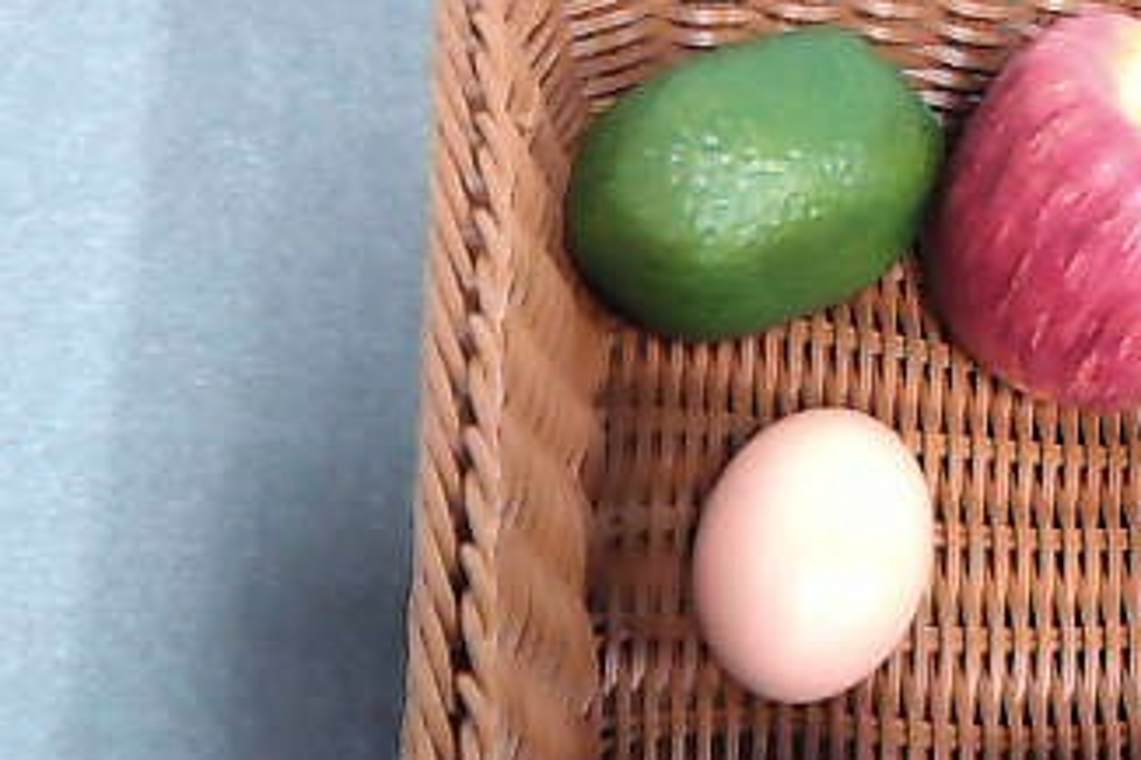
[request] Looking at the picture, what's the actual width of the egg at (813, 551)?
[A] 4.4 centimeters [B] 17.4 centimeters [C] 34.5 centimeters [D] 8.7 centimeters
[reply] [A]
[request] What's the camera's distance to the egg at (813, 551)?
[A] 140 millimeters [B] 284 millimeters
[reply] [B]
